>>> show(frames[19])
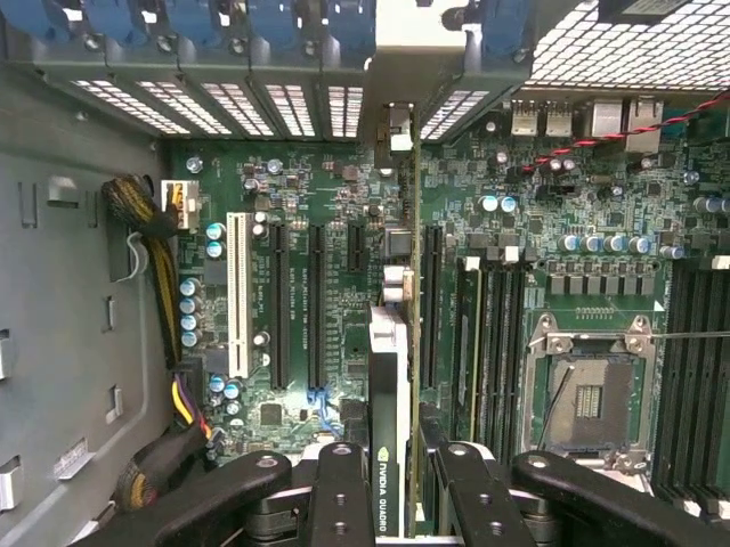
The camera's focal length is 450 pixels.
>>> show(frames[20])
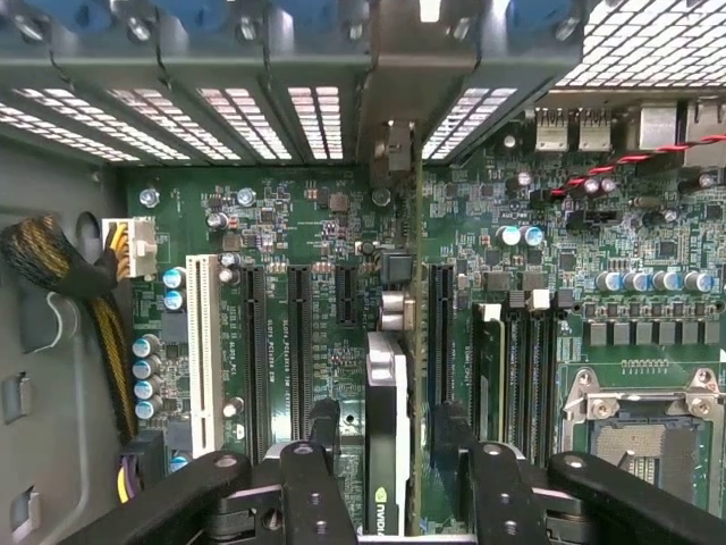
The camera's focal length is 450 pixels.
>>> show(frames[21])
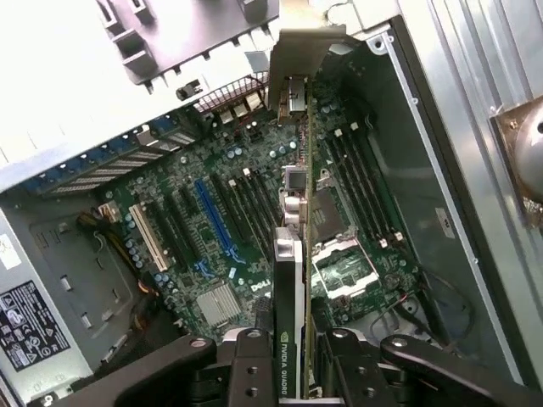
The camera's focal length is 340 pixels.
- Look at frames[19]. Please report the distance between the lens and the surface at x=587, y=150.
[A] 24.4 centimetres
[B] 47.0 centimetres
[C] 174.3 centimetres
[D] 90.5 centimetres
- A
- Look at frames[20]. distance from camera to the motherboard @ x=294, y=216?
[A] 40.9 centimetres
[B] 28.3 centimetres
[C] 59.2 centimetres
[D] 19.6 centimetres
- D
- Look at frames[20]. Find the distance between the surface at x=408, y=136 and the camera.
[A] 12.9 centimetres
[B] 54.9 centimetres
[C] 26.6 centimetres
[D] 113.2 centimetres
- A
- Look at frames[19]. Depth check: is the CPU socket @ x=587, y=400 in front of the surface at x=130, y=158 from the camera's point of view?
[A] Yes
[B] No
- B
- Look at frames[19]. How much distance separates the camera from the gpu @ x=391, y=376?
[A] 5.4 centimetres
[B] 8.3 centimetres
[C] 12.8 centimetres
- C
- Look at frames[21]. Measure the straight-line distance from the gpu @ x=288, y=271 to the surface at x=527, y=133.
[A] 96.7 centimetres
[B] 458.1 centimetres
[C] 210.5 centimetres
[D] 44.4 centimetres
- D
